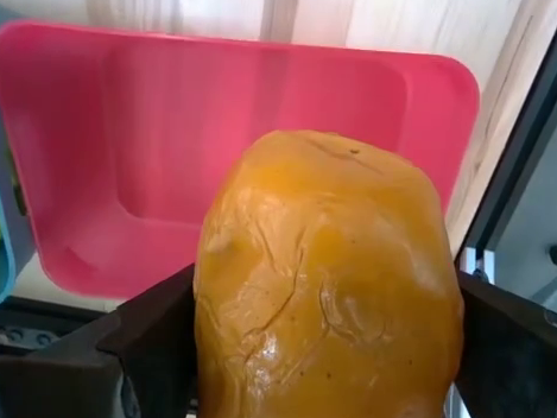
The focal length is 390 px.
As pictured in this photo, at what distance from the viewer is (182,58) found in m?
0.202

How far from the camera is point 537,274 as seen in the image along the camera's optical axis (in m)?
1.127

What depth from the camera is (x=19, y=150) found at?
15.4 cm

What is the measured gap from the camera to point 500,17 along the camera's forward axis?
0.606ft

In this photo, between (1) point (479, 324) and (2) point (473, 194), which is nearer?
(1) point (479, 324)

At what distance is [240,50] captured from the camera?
19.8cm

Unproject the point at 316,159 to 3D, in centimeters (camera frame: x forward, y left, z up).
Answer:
(8.2, -0.8, 1.0)

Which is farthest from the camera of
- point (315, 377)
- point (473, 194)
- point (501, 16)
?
point (473, 194)

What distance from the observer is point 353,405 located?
67 millimetres

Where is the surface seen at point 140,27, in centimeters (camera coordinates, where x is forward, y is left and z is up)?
(19.8, 7.1, 9.3)

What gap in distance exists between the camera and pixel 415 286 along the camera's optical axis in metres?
0.072

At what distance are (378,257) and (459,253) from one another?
0.206 meters

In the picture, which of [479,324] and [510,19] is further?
[510,19]

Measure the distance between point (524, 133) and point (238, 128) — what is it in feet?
0.520

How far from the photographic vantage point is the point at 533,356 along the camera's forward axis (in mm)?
65

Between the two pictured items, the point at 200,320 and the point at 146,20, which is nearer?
the point at 200,320

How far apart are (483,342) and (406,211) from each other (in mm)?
32

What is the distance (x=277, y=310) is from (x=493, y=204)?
0.683ft

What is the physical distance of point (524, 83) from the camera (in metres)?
0.198

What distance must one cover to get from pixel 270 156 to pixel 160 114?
0.505ft

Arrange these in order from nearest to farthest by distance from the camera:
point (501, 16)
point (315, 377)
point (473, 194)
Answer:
1. point (315, 377)
2. point (501, 16)
3. point (473, 194)

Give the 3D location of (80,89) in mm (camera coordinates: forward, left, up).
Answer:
(196, 101, 60)

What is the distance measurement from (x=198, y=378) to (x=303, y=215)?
0.039m
